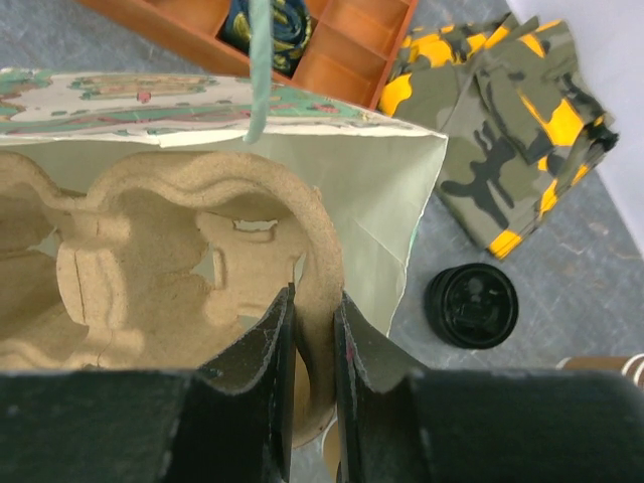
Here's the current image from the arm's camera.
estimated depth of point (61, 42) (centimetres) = 38
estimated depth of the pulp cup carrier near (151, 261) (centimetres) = 16
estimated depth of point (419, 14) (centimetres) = 52
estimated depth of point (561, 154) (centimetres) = 49
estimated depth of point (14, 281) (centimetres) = 18
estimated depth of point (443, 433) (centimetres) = 3
